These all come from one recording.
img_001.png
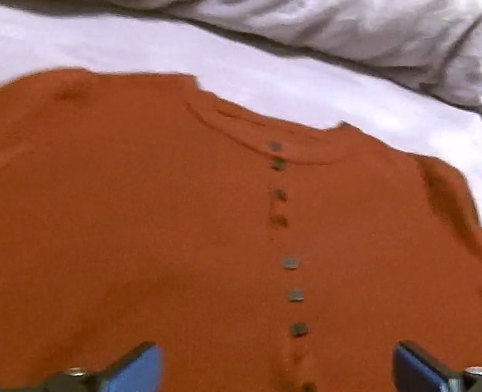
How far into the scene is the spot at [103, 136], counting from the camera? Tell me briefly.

I'd say 32.3 centimeters.

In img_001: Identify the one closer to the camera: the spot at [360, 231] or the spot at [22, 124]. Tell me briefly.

the spot at [22, 124]

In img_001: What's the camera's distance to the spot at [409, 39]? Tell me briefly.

Approximately 63.2 centimeters.

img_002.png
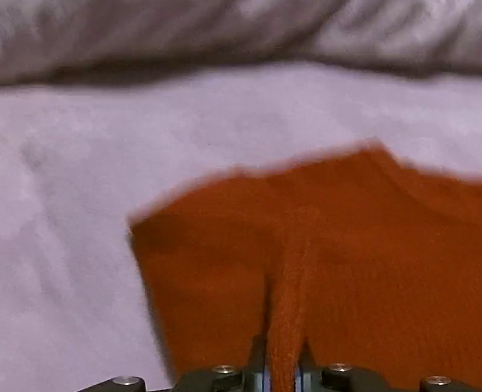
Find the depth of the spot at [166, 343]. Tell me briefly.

About 18.4 centimeters from the camera.

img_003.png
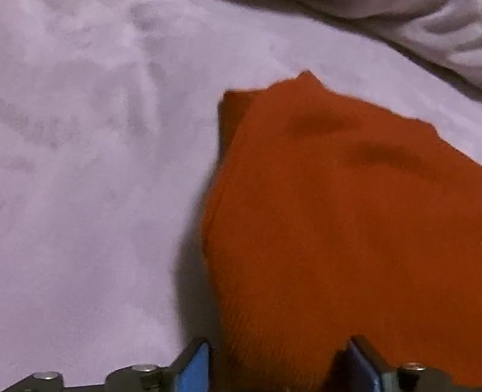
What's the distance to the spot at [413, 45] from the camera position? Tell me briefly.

Somewhere near 48.7 centimeters.

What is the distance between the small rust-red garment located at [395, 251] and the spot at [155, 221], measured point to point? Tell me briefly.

11.2 centimeters or so.

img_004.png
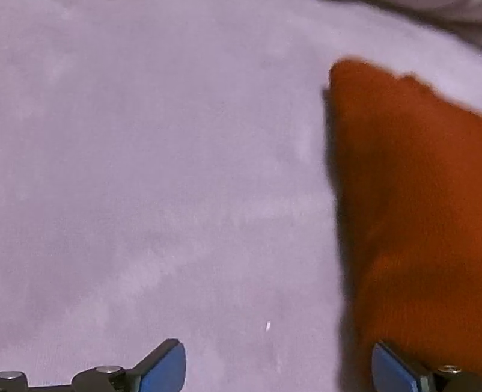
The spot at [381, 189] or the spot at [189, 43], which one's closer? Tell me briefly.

Closer: the spot at [381, 189]

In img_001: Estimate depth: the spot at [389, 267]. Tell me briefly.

32.6 centimeters or so.

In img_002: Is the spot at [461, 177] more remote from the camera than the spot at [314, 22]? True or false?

False.

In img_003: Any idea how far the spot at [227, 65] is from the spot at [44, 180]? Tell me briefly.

I get 17.3 centimeters.

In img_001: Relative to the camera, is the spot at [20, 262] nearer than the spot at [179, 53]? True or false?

True.

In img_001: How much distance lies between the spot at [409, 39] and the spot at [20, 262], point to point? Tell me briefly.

approx 62.4 centimeters

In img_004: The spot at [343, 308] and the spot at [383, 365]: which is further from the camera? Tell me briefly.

That's the spot at [343, 308].

